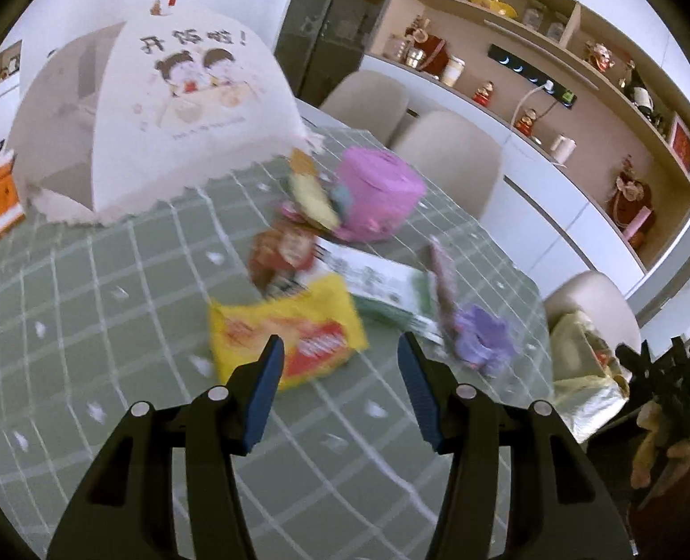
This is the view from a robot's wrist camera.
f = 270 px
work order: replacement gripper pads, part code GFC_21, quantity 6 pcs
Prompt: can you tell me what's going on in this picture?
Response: a black two-fingered gripper is reaching over a table with a few colourful packages and other small things on it, with chairs and shelves behind.

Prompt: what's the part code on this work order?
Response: the part code is GFC_21.

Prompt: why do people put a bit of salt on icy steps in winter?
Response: salt lowers the freezing point of water, so the ice melts and the steps get less slippery.

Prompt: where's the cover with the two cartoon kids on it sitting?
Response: on the table

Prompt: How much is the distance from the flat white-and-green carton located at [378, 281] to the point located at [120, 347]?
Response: ~23.1cm

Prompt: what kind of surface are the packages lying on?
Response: a grey-green checked tablecloth

